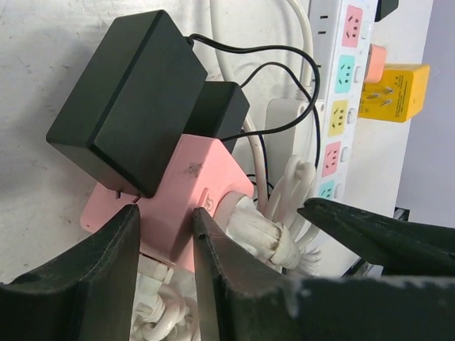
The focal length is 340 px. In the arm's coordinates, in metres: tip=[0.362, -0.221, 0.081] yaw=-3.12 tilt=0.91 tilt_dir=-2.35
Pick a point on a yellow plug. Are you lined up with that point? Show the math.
Yellow plug: pixel (392, 97)
Spot straight below the gripper: (165, 212)
Error right in the picture ≈ 0.378 m
Error up in the picture ≈ 0.026 m
Picture right, in the arm's axes = (cos(yaw), sin(yaw)) = (cos(-3.12), sin(-3.12)) = (-1.000, -0.022)
Picture up, in the arm's axes = (-sin(yaw), cos(yaw)) = (0.022, -1.000)
Move = error right · picture right + error up · picture up = 0.378 · (-1.000, -0.022) + 0.026 · (0.022, -1.000) = (-0.377, -0.034) m
New position = tip + move = (0.362, -0.221) + (-0.377, -0.034) = (-0.015, -0.255) m
Length of the move = √((-0.377)² + (-0.034)²) = 0.379 m
Lined up (within 0.02 m)? 0.379 ≥ 0.02, so no
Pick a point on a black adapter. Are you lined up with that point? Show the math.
Black adapter: pixel (116, 128)
Spot straight below the gripper: (165, 212)
Error right in the picture ≈ -0.016 m
Error up in the picture ≈ 0.036 m
Picture right, in the arm's axes = (cos(yaw), sin(yaw)) = (cos(-3.12), sin(-3.12)) = (-1.000, -0.022)
Picture up, in the arm's axes = (-sin(yaw), cos(yaw)) = (0.022, -1.000)
Move = error right · picture right + error up · picture up = -0.016 · (-1.000, -0.022) + 0.036 · (0.022, -1.000) = (0.017, -0.036) m
New position = tip + move = (0.362, -0.221) + (0.017, -0.036) = (0.379, -0.257) m
Length of the move = √(0.017² + (-0.036)²) = 0.040 m
Lined up (within 0.02 m)? 0.040 ≥ 0.02, so no
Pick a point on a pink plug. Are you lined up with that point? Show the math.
Pink plug: pixel (203, 174)
Spot straight below the gripper: (165, 212)
Error right in the picture ≈ 0.018 m
Error up in the picture ≈ 0.015 m
Picture right, in the arm's axes = (cos(yaw), sin(yaw)) = (cos(-3.12), sin(-3.12)) = (-1.000, -0.022)
Picture up, in the arm's axes = (-sin(yaw), cos(yaw)) = (0.022, -1.000)
Move = error right · picture right + error up · picture up = 0.018 · (-1.000, -0.022) + 0.015 · (0.022, -1.000) = (-0.018, -0.015) m
New position = tip + move = (0.362, -0.221) + (-0.018, -0.015) = (0.344, -0.236) m
Length of the move = √((-0.018)² + (-0.015)²) = 0.023 m
Lined up (within 0.02 m)? 0.023 ≥ 0.02, so no
